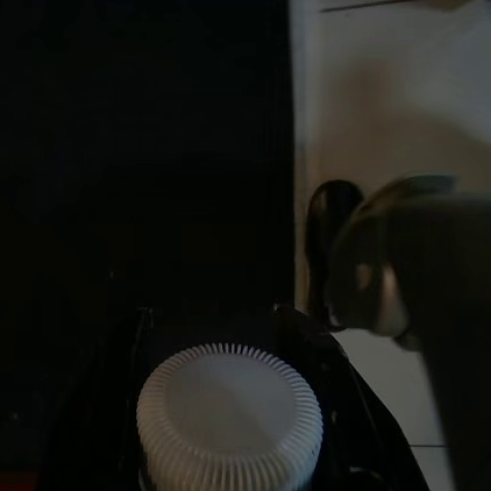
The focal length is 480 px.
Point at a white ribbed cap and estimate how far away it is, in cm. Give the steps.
Position in the image: (229, 419)
Edges: (146, 455), (322, 426)
Size in pixels = sqrt((322 - 146)**2 + (455 - 426)**2) = 178 px
Physical size ~ 2.6 cm
Depth = focal length * physical size / size in pixels = 480 * 2.6 / 178 = 7.0 cm
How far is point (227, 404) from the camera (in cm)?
7.0
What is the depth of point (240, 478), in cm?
6.3
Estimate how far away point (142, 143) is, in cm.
54.9
